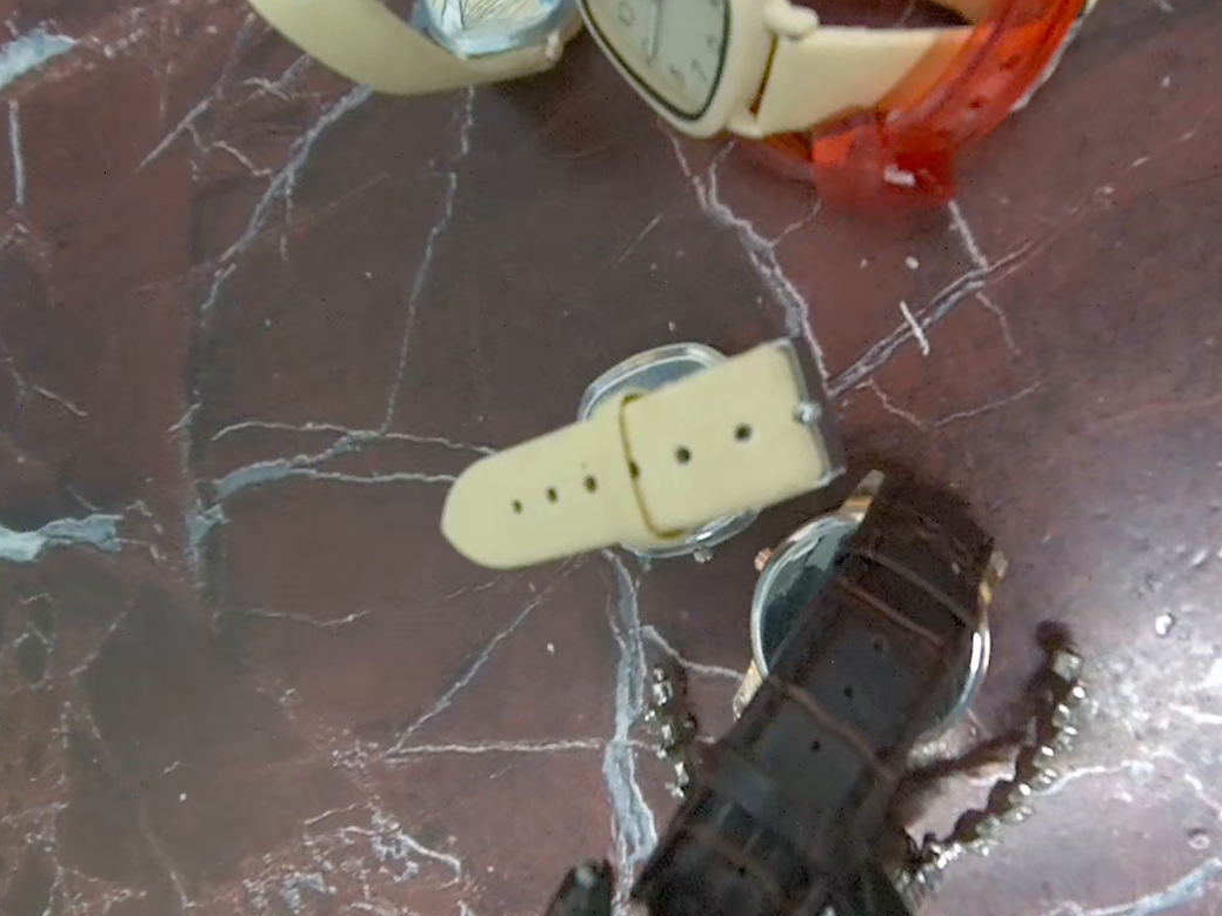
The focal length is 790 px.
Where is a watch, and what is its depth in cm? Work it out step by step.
Location: (695, 453)
Endpoints: (609, 398), (660, 548)
Apparent size = sqrt((660 - 609)^2 + (548 - 398)^2) = 158 px
True size ≈ 1.7 cm
Depth = focal length * true size / apparent size = 790 * 1.7 / 158 = 8.5 cm
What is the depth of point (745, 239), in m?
0.140
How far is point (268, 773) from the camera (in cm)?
18.6
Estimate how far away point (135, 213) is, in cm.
17.7
